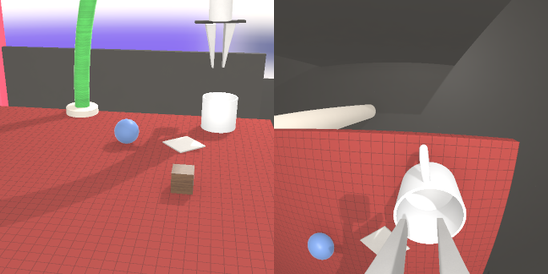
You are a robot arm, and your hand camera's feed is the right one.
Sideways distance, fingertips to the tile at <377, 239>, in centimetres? 9.5 centimetres to the left
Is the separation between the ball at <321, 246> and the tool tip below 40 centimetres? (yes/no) Yes
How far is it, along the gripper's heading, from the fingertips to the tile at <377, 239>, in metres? 0.139 metres
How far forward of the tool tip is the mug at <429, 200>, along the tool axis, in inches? 5.5 inches
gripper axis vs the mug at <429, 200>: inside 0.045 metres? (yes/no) No
